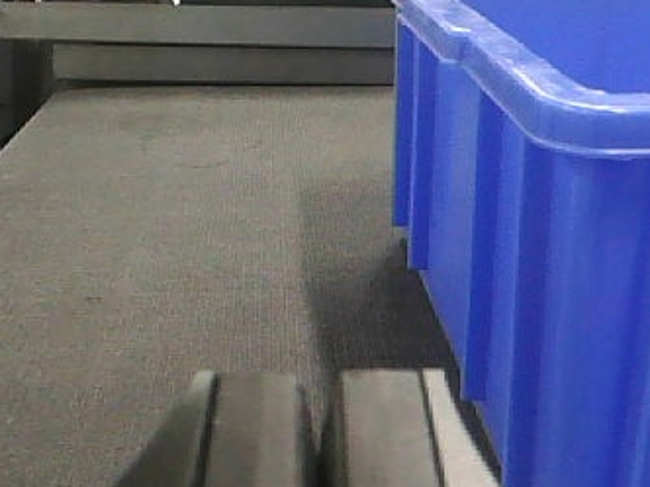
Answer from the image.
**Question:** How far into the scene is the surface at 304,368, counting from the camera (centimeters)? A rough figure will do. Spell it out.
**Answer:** Forty-seven centimetres

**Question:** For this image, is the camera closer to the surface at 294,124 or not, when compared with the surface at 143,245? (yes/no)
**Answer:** No

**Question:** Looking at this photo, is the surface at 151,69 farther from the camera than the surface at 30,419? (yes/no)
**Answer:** Yes

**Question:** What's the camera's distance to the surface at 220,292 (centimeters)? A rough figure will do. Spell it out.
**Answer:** Fifty-five centimetres

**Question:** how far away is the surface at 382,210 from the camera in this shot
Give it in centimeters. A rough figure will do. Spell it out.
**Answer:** Sixty-eight centimetres

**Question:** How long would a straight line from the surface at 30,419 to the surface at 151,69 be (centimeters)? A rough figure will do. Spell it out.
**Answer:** Sixty-three centimetres

